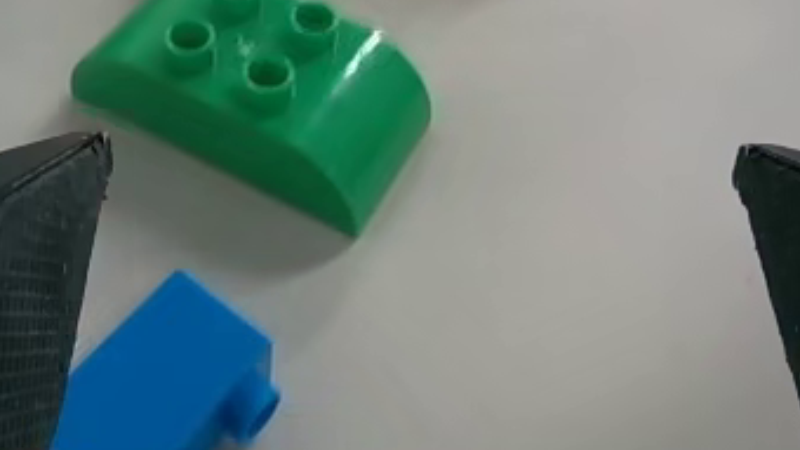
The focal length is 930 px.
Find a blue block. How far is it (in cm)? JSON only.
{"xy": [161, 432], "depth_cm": 12.5}
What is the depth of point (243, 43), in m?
0.171
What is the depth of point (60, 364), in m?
0.085
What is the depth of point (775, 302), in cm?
9.5
